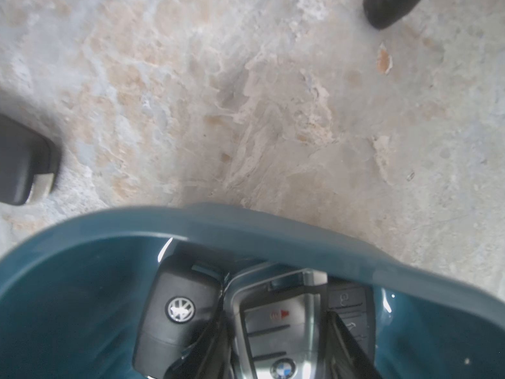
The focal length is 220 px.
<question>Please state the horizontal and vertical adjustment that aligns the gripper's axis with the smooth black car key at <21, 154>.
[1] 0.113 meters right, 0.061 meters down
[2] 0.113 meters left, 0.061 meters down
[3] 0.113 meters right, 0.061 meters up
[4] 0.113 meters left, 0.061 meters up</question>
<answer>[4] 0.113 meters left, 0.061 meters up</answer>
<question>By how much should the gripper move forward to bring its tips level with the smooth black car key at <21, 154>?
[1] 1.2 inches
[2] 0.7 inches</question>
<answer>[1] 1.2 inches</answer>
